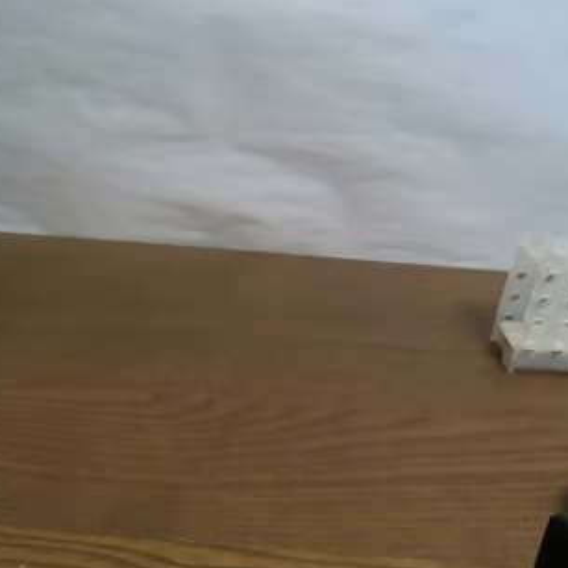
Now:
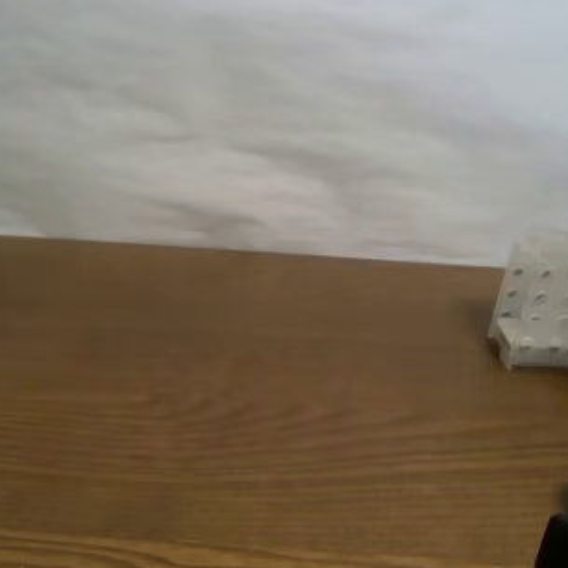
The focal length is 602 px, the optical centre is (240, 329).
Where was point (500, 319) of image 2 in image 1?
[503, 322]
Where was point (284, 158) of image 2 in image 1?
[288, 159]
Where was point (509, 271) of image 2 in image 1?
[512, 274]
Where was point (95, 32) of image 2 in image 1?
[101, 31]
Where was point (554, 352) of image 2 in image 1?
[556, 356]
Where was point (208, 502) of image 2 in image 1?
[209, 501]
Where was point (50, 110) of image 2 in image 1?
[56, 108]
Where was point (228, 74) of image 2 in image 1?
[234, 75]
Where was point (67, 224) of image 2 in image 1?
[71, 223]
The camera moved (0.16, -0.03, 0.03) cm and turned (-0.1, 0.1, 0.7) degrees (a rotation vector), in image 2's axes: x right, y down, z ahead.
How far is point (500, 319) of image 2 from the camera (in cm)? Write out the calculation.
Same point in image 1: (503, 322)
Lens distortion: small
Without the rotation = (503, 322) rotated by (0.1, -0.1, -0.7) degrees = (502, 318)
Parallax in x = 502 - 500 = 2 px, too small to triangulate
Estimated depth: about 47.8 cm
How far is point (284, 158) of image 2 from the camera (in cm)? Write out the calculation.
Same point in image 1: (288, 159)
Lens distortion: small
Without the rotation = (288, 159) rotated by (0.1, -0.1, -0.7) degrees = (285, 157)
Parallax in x = 285 - 284 = 1 px, too small to triangulate
Estimated depth: about 59.0 cm
